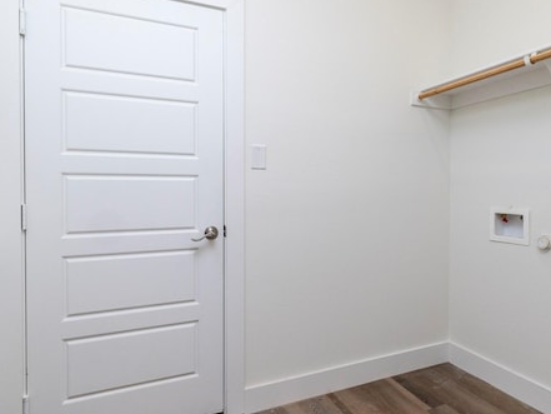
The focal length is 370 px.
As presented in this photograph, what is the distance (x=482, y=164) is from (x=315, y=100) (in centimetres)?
111

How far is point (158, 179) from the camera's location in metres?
1.83

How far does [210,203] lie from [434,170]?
1456mm

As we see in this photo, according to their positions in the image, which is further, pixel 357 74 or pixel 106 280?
pixel 357 74

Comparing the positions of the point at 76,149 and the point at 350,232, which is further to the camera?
the point at 350,232

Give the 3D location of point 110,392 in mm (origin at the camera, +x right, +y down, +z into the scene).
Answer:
(-735, 839, 1805)

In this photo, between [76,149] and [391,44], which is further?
[391,44]

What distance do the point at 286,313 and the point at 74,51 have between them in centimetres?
160

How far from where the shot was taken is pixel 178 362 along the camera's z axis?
1887 millimetres

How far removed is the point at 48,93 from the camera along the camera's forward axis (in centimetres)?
168

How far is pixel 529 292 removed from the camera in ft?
6.17

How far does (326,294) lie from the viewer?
6.99ft

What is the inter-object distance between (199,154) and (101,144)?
16.4 inches

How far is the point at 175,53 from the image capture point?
1.82 m

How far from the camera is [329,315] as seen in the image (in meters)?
2.14

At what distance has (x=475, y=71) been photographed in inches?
72.8

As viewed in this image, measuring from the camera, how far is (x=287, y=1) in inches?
78.3

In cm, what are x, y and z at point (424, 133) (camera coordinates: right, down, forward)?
(97, -48, 231)

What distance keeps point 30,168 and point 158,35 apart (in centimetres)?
80

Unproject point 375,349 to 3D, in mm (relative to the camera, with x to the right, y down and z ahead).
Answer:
(623, 878, 2247)

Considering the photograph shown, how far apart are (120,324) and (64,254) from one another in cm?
40
